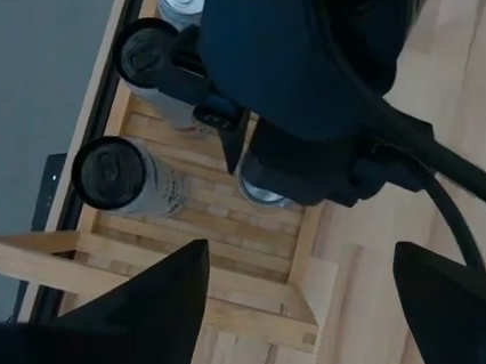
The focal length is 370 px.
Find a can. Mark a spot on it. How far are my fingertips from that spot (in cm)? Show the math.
Where the fingertips would meet: at (311, 262), depth ~ 11.0 cm
Can: at (127, 183), depth ~ 26.4 cm
Forward = object depth - fingertip depth = 26.4 - 11.0 = 15.4 cm
Right of the fingertips ~ -11.8 cm
Down from the fingertips ~ -2.9 cm
Distance = sqrt(forward**2 + right**2 + down**2) = sqrt(15.4**2 + (-11.8)**2 + (-2.9)**2) = 19.6 cm
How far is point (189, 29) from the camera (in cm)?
22.4
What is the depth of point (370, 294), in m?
0.418
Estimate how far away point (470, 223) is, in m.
0.426
